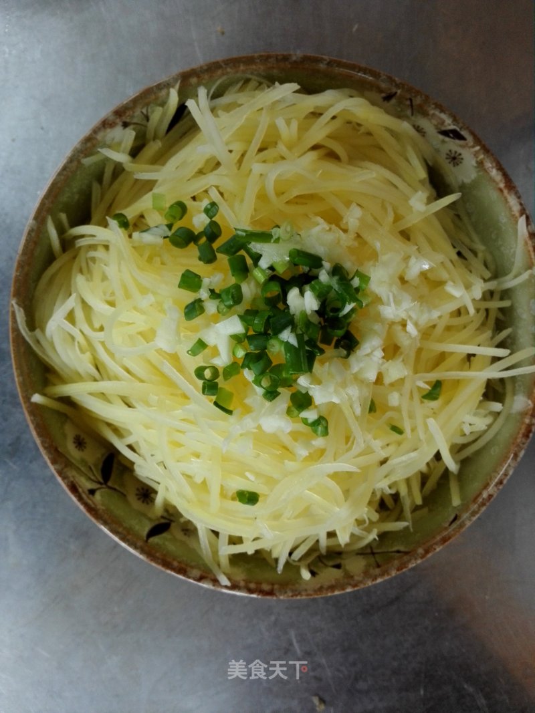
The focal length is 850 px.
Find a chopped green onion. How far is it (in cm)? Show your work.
Location: (296, 355)
Edge pixels: (296, 335), (297, 373)
Size in the image = sqrt((297 - 296)^2 + (373 - 335)^2) = 38 px
True size: about 1.4 cm
Depth = focal length * true size / size in the image = 850 * 1.4 / 38 = 31.3 cm
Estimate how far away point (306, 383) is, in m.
0.321
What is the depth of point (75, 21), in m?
0.421
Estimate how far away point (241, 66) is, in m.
0.341
